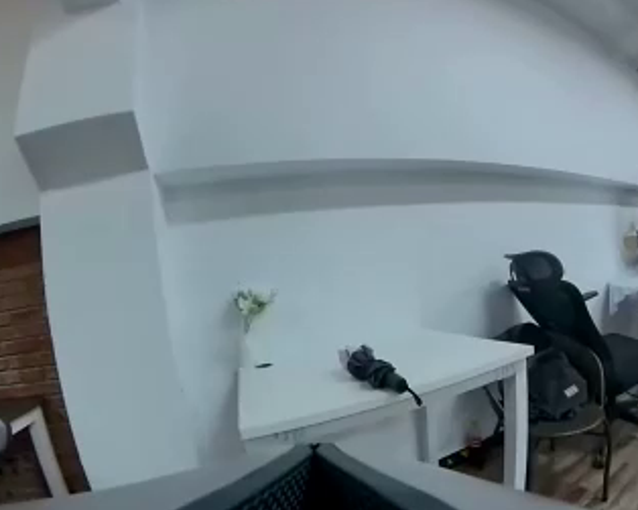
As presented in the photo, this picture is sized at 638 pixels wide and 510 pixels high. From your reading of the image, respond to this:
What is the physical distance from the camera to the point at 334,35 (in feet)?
4.085

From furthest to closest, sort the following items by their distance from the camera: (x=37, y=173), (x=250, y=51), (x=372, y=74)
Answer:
1. (x=372, y=74)
2. (x=250, y=51)
3. (x=37, y=173)

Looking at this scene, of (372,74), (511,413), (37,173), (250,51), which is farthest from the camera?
(372,74)

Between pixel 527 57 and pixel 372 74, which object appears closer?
pixel 372 74

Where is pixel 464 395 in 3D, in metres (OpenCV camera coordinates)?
(0.698, 0.651, 1.286)

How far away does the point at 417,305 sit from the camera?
4.281ft

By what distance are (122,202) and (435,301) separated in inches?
51.16

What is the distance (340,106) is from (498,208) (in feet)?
3.228

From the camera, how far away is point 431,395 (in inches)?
25.03

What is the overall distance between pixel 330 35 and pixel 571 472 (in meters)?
2.243

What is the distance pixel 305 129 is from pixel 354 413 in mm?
979

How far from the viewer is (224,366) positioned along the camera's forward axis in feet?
3.519

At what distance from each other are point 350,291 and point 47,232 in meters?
1.135

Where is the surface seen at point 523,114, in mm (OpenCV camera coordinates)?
(1118, -802, 1483)

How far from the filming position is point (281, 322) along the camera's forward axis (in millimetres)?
1152

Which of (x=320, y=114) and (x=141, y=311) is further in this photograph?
(x=320, y=114)

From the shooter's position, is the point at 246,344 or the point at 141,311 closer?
the point at 141,311

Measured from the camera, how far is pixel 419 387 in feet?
2.054

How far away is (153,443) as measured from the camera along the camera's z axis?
80.2 centimetres

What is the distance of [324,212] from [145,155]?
2.286 feet

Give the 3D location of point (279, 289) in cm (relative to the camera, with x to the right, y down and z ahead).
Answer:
(-15.3, 13.2, 117.1)

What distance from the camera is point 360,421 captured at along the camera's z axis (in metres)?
0.587

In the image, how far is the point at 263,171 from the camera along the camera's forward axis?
115.5 cm
